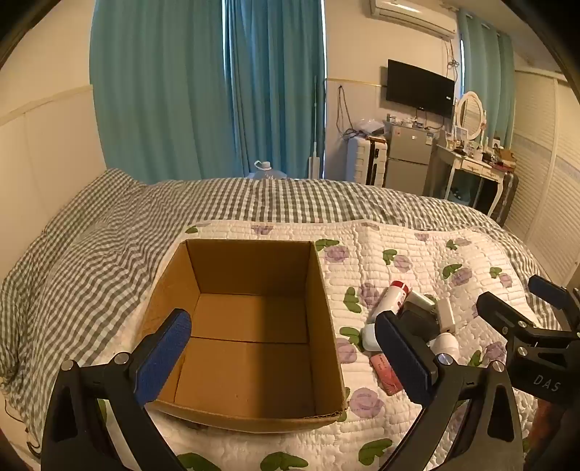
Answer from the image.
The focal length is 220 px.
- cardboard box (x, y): <250, 326>
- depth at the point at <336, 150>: 203.6cm
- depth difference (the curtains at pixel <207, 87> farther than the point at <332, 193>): 83.1cm
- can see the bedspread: true
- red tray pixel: no red tray in this image
